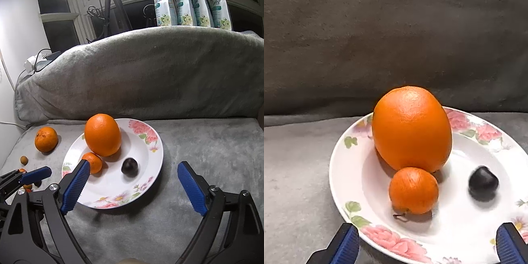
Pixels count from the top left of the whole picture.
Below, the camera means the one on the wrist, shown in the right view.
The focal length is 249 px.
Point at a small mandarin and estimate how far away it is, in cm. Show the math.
Position in the image: (413, 190)
Edge pixels: (388, 191), (438, 191)
Apparent span = 438 - 388 = 50 px
Physical span ≈ 3.7 cm
Depth = focal length * physical span / apparent span = 249 * 3.7 / 50 = 18.4 cm
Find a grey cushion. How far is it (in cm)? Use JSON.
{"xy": [352, 27], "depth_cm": 20.0}
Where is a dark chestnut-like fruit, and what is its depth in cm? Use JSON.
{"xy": [483, 183], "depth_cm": 20.9}
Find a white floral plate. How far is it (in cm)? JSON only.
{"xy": [465, 249], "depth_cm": 16.2}
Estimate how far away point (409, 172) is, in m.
0.181
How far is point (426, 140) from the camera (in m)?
0.191
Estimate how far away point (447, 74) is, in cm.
27.9
